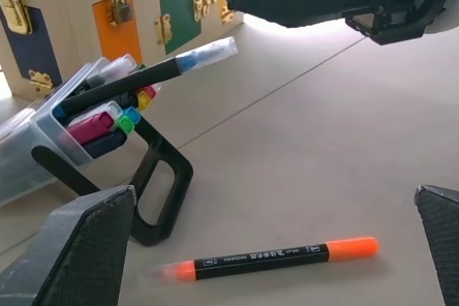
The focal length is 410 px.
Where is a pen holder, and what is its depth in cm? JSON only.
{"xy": [148, 234], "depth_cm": 24.9}
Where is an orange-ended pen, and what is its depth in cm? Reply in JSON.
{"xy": [345, 249], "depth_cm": 24.3}
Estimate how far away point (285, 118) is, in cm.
37.2
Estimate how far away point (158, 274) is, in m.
0.238
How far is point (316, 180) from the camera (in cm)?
30.3
